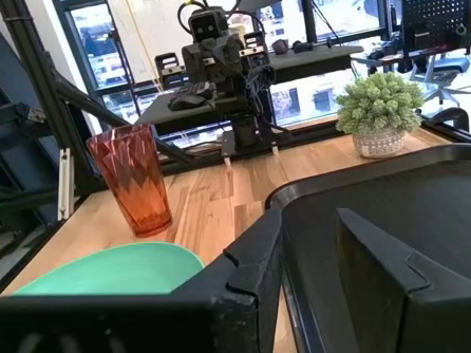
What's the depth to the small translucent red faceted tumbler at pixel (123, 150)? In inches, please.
19.1 in
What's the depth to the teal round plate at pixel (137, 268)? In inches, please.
16.6 in
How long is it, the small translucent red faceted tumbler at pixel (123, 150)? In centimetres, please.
17.3 cm
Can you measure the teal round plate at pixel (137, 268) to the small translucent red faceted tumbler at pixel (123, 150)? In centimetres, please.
16.8 cm
